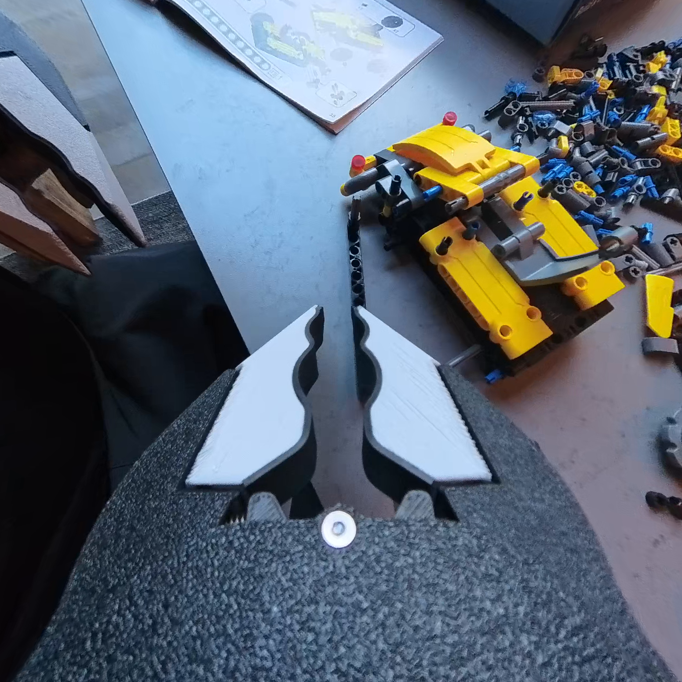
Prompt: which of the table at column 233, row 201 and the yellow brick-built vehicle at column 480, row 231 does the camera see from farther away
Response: the table

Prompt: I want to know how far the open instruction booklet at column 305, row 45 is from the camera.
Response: 8.5 inches

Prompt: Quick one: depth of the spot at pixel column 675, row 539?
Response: 5.6 inches

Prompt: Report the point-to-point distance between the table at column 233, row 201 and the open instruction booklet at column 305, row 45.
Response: 5.5 inches

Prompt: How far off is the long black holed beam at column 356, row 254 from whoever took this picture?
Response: 6.6 inches

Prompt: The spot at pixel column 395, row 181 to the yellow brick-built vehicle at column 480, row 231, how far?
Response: 1.9 inches

